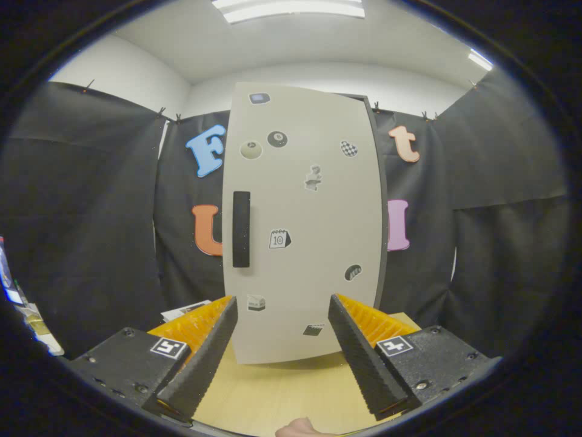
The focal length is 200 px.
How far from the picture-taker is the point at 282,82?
1343 millimetres

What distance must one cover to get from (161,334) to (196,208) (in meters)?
1.004

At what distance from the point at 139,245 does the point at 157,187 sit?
0.409 m

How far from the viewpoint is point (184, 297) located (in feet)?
3.038

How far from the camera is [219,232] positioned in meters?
0.936

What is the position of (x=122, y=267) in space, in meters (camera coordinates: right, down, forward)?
(-0.875, 0.294, 0.696)

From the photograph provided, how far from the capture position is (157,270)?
920 millimetres

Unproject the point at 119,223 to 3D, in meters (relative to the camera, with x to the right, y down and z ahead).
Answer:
(-0.881, 0.027, 0.716)

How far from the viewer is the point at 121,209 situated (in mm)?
728

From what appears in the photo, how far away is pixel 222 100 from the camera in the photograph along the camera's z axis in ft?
4.489

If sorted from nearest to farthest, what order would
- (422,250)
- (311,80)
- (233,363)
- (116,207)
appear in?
(233,363)
(116,207)
(422,250)
(311,80)

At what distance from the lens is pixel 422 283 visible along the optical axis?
0.858 m

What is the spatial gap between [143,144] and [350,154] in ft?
3.762

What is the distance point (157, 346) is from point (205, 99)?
205.8 cm

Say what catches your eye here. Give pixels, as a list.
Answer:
- dark vertical handle (241, 229)
- light wooden table (277, 394)
- shoe cabinet (307, 231)

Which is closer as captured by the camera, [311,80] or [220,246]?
[220,246]

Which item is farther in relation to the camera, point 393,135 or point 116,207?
point 393,135

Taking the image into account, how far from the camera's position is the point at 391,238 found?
2.998 feet
